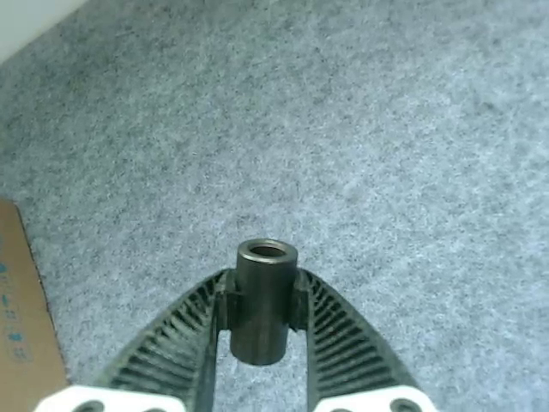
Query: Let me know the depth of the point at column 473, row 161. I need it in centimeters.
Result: 18.6
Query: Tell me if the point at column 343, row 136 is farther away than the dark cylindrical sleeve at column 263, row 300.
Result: yep
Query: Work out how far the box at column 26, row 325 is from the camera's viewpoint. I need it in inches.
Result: 8.3
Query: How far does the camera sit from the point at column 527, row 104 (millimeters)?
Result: 187
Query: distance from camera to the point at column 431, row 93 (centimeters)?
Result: 20.3
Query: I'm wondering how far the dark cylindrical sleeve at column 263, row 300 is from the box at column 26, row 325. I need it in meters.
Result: 0.170
